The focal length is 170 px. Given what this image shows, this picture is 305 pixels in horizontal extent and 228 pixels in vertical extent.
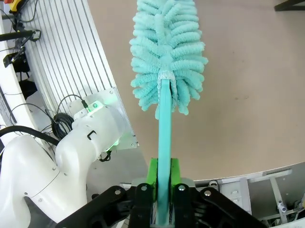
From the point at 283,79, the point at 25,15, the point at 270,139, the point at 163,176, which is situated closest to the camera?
the point at 163,176

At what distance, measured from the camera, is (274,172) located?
1.274m

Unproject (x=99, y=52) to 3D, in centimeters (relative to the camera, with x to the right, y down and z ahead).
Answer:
(-17.4, -21.9, 52.7)

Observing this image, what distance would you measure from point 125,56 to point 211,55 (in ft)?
0.614

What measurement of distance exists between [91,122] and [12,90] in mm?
481

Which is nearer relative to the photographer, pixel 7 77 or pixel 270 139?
pixel 270 139

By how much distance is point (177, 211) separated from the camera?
3.13 inches

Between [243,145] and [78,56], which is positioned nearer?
[243,145]

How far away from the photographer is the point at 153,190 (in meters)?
0.107

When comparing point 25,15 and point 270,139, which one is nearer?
point 270,139

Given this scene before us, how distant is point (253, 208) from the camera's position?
1.484 m

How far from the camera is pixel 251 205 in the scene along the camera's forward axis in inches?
57.76

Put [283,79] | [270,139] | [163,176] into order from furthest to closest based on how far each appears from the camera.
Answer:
[270,139] > [283,79] > [163,176]

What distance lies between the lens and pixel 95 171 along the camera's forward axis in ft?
5.822

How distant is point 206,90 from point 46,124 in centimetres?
73.7

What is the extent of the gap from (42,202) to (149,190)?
0.341 metres

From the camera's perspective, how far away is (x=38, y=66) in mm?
625

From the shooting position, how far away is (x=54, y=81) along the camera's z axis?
632mm

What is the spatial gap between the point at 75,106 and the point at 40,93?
0.778ft

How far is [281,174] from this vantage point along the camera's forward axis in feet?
4.104

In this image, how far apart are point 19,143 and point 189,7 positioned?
40.7 centimetres

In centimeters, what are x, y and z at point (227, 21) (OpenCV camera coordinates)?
(14.7, -18.9, 27.6)

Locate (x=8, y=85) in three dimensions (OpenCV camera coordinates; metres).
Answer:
(-0.663, -0.151, 0.586)
